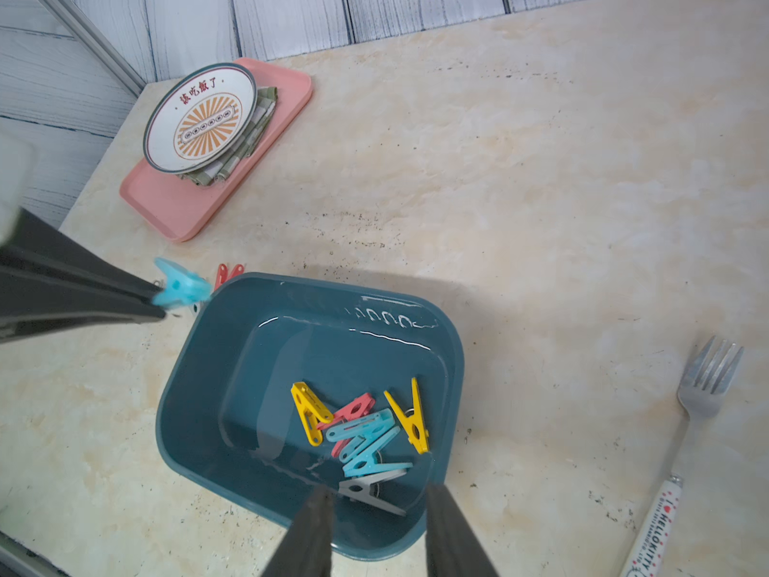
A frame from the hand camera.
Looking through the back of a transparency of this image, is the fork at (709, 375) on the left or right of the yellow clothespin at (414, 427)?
left

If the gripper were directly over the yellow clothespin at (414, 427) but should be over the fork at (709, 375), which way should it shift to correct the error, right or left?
right

